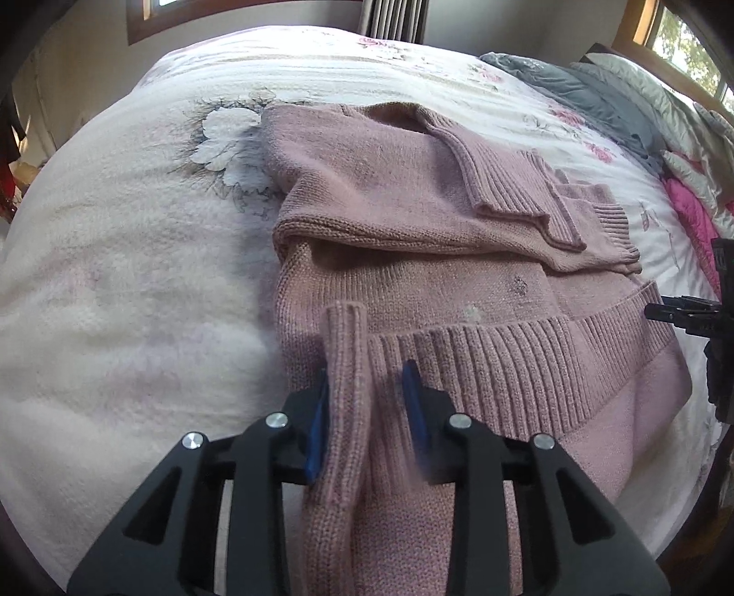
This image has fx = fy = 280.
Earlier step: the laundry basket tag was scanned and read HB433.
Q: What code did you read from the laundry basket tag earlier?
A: The laundry basket tag read HB433.
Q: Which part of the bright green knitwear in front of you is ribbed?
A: The knitwear is dusty pink, not green.
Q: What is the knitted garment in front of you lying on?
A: The knitted garment is lying on a bed with a white floral cover.
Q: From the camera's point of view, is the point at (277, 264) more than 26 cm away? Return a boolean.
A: False
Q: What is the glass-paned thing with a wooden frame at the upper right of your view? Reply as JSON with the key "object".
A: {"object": "window"}
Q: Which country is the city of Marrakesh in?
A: Marrakesh is in Morocco.
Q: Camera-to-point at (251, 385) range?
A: 11.2 cm from the camera.
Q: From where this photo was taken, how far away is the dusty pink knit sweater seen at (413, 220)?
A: Roughly 15.8 cm from the viewpoint.
